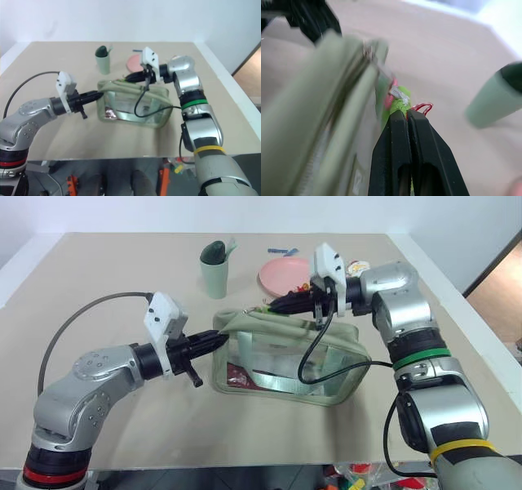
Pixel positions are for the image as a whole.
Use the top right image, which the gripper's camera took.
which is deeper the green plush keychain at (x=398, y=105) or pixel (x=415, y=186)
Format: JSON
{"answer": "green plush keychain at (x=398, y=105)"}
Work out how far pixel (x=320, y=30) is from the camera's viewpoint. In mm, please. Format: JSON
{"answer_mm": 142}
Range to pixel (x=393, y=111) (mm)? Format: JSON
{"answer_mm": 100}
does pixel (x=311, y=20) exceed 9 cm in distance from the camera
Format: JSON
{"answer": true}
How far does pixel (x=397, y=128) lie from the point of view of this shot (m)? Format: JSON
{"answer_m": 0.07}
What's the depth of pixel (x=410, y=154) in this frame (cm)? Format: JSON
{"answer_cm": 6}
